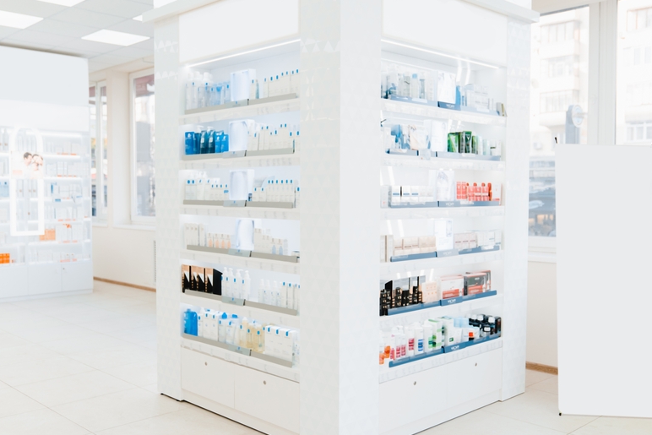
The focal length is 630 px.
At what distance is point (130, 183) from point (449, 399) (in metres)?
7.52

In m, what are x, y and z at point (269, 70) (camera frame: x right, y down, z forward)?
(-0.35, -0.92, 3.93)

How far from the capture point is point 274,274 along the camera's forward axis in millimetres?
3951

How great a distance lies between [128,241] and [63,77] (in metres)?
2.54

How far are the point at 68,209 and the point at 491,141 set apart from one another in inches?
258

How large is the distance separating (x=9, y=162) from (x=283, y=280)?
5.99 metres

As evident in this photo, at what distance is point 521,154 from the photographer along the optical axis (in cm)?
440

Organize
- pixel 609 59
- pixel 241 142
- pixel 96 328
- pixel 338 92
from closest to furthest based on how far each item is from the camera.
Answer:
pixel 338 92
pixel 241 142
pixel 609 59
pixel 96 328

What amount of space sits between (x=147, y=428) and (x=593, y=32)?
176 inches

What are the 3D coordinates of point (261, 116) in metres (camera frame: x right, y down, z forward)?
(-0.41, -0.64, 3.95)

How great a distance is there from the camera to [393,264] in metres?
3.56

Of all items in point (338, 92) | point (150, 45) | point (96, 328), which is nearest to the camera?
point (338, 92)

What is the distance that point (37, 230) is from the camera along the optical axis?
28.0ft

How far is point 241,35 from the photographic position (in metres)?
3.77

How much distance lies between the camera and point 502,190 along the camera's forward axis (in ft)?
14.3

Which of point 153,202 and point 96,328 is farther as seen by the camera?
point 153,202

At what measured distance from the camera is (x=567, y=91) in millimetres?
5218

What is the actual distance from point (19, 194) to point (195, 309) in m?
5.29

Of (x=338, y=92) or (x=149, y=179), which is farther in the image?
(x=149, y=179)

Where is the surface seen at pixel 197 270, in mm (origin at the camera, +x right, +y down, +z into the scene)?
(-858, 355, 4164)

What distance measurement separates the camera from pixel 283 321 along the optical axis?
3579mm

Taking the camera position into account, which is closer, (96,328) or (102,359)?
(102,359)

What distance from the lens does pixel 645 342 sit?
393 cm
